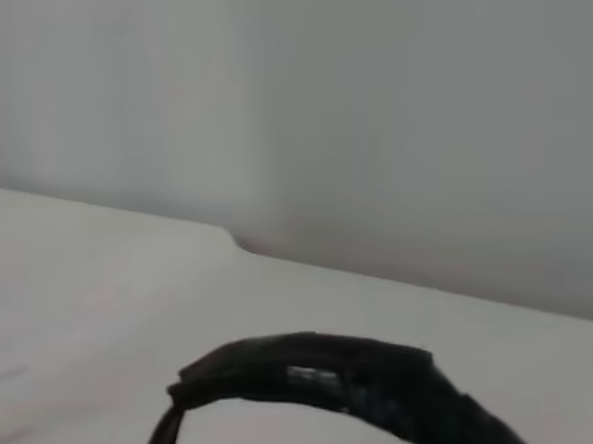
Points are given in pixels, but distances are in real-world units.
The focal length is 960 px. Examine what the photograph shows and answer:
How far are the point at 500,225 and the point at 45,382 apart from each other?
26.8 cm

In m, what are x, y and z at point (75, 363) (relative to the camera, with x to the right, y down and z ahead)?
(-0.127, 0.081, 0.552)

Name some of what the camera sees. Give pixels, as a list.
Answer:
- handle (368, 390)

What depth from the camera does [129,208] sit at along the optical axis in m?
0.788

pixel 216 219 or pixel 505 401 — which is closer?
pixel 505 401

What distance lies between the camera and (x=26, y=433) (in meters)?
0.496

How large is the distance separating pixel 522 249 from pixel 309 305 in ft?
0.400

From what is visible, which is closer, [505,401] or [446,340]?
[505,401]

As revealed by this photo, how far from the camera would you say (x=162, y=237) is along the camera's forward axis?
2.281 feet

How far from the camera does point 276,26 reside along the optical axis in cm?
58.5

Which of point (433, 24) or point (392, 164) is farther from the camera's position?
point (392, 164)

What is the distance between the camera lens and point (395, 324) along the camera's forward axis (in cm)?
51.4

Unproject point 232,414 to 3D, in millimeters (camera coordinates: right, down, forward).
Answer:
(-31, 93, 470)

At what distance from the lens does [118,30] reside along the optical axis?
2.266 ft

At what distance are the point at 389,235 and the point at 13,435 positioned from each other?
25.0cm

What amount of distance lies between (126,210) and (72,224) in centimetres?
4.5

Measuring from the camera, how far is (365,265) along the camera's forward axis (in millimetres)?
626

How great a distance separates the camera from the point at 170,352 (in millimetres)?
538
